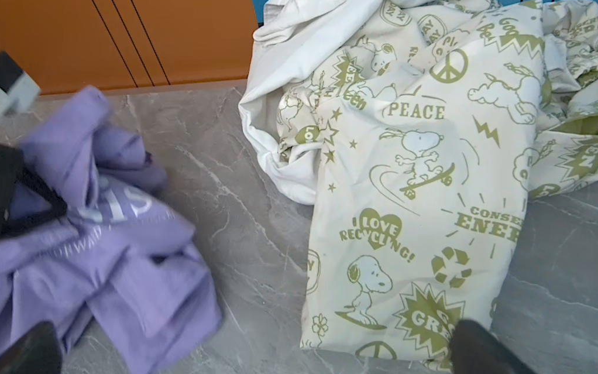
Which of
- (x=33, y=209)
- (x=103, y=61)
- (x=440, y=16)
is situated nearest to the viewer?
(x=33, y=209)

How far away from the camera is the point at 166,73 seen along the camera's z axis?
2.253ft

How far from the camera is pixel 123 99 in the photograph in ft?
2.188

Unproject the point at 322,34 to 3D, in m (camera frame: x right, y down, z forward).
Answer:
(0.025, -0.162, 0.429)

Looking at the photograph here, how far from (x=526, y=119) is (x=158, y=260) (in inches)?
12.79

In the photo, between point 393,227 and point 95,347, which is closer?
point 393,227

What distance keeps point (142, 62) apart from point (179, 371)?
0.505 m

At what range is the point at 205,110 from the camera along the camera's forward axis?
603mm

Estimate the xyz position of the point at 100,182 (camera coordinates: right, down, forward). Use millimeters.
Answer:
(-184, -5, 348)

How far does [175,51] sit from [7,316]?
44.4cm

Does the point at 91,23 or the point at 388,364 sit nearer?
the point at 388,364

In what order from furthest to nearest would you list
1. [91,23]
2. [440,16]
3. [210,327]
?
[91,23]
[440,16]
[210,327]

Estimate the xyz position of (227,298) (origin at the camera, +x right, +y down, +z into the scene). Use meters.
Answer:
(-0.074, 0.100, 0.411)

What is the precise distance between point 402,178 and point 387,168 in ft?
0.045

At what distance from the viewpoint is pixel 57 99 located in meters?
0.717

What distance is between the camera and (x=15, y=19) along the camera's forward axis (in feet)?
2.090

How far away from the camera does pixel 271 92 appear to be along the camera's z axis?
1.428ft

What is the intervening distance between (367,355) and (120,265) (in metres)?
0.218

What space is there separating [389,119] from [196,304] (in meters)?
0.237

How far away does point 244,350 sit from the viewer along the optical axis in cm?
37.8

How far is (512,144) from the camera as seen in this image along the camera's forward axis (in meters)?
0.324

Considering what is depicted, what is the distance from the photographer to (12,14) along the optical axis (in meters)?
0.628

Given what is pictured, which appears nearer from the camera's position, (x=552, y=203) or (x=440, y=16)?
(x=552, y=203)
